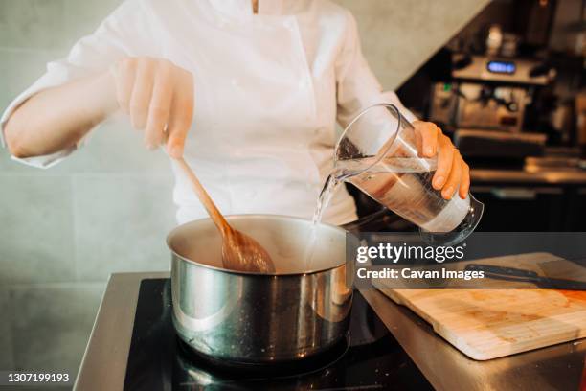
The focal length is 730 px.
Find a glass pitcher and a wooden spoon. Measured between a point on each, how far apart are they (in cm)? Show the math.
Glass pitcher: pixel (401, 174), depth ~ 83.6 cm
Wooden spoon: pixel (231, 237), depth ~ 83.3 cm
Gap in the image plane ~ 20.7 cm
Depth gap = 83.6 - 83.3 = 0.3 cm
Straight-line distance = sqrt(gap in the image plane**2 + depth gap**2) = sqrt(20.7**2 + 0.3**2) = 20.7 cm
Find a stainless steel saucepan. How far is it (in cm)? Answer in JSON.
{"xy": [256, 297], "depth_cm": 70.2}
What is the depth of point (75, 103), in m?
0.906
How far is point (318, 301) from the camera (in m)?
0.724
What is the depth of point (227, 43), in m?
1.146
